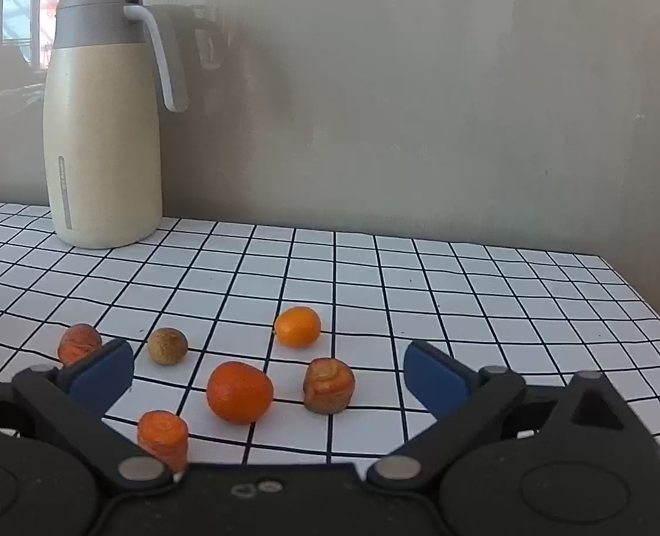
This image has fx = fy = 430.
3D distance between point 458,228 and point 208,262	31.3cm
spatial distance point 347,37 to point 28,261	42.8cm
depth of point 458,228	54.4cm
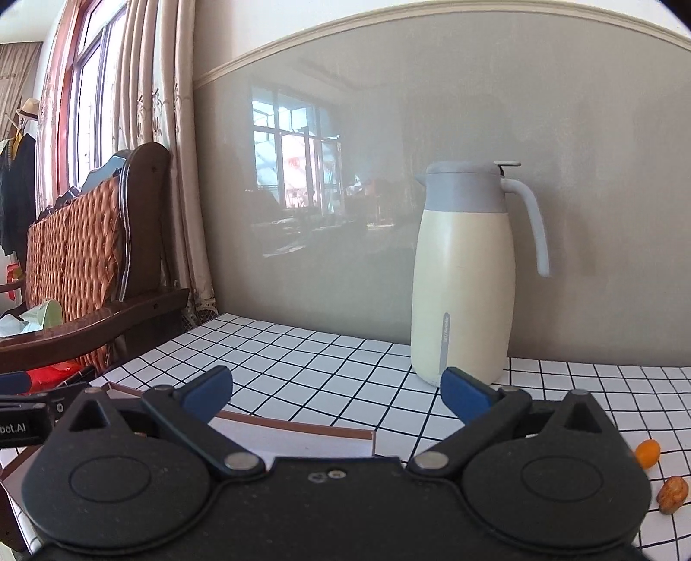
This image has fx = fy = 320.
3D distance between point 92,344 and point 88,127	181.3cm
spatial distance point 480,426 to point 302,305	56.1cm
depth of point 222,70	55.3cm
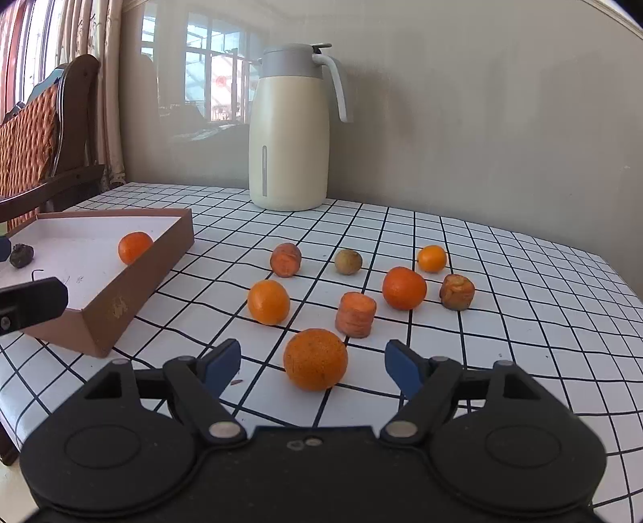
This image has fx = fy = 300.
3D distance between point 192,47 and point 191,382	73.2cm
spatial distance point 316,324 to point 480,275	21.2cm
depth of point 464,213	49.9cm
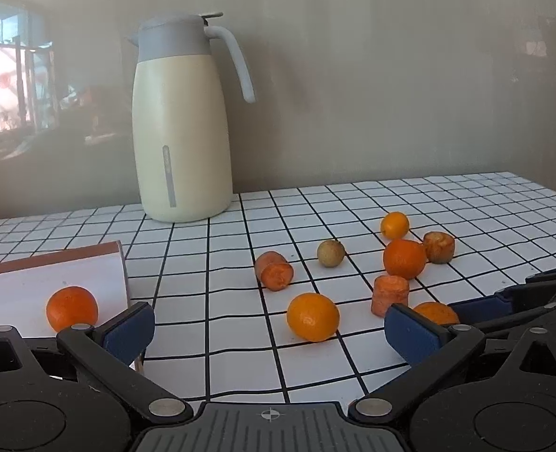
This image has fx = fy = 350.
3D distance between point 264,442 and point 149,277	30.1cm
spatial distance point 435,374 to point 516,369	2.1cm
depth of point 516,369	6.5cm
